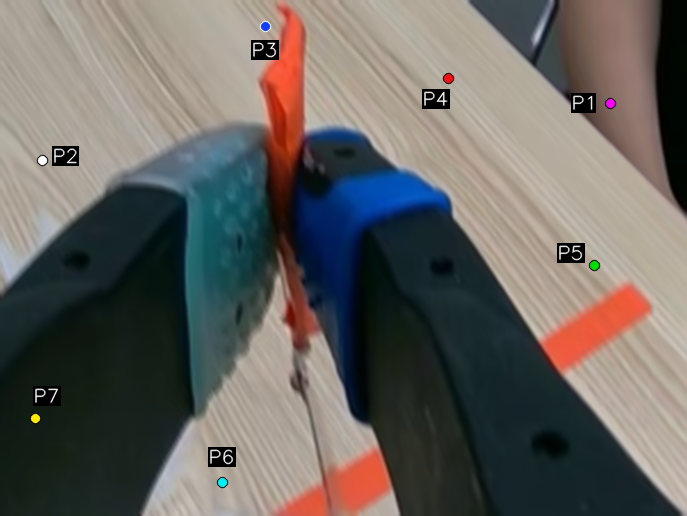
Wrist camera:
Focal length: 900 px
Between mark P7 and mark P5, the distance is 0.474 m.
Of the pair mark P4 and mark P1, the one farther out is mark P1.
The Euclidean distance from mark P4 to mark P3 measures 0.128 m.
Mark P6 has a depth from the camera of 0.434 m.
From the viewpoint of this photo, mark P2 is 0.515 m away.
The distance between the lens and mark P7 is 0.078 m.
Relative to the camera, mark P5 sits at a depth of 0.519 m.
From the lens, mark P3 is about 0.591 m away.
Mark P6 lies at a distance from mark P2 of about 0.214 m.
